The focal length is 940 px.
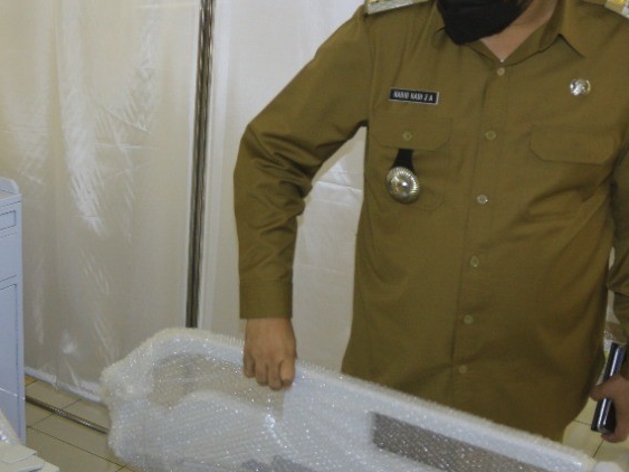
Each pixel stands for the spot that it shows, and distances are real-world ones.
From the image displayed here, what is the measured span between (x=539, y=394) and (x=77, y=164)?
6.29 feet

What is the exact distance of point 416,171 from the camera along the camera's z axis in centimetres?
175

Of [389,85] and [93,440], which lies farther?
[93,440]

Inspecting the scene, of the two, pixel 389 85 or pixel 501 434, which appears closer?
pixel 501 434

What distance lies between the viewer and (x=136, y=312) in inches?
126

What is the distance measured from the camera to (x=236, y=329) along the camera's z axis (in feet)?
10.0

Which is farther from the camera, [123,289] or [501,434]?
[123,289]

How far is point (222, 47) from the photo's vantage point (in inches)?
109

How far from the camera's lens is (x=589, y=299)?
1.80 meters

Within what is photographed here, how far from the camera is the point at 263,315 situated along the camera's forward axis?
1.66 metres

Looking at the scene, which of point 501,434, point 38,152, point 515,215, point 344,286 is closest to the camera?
point 501,434

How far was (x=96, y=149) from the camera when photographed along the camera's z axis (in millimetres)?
3126

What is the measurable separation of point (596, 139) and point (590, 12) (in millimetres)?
230

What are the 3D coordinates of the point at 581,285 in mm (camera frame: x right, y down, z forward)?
(485, 91, 1762)

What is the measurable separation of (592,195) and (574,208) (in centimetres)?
4

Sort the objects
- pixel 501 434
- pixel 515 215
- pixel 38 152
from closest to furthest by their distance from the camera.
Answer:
pixel 501 434 < pixel 515 215 < pixel 38 152

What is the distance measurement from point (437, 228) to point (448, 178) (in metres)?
0.09

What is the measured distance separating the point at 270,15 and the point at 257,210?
1.08m

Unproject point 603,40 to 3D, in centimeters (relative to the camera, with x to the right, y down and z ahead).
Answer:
(50, -34, 168)

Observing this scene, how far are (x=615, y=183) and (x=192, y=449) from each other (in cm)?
91

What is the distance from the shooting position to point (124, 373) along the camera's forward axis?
1726 mm

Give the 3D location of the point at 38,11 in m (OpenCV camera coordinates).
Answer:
(-0.93, -0.76, 3.11)

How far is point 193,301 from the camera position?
2.95 m
